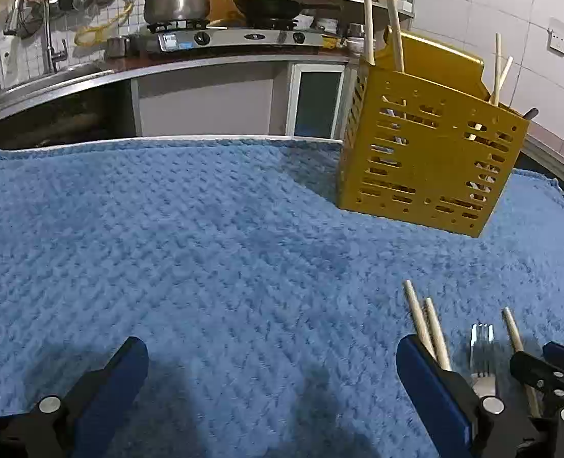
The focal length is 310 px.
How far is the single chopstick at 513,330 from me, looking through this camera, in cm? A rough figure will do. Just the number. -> 19
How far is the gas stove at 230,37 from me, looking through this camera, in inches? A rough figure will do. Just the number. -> 37
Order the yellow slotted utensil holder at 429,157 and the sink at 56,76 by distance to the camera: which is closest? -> yellow slotted utensil holder
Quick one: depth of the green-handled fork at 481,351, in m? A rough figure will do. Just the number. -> 0.17
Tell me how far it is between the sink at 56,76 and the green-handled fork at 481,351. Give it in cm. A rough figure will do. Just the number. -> 129
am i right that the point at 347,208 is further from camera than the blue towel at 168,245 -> yep
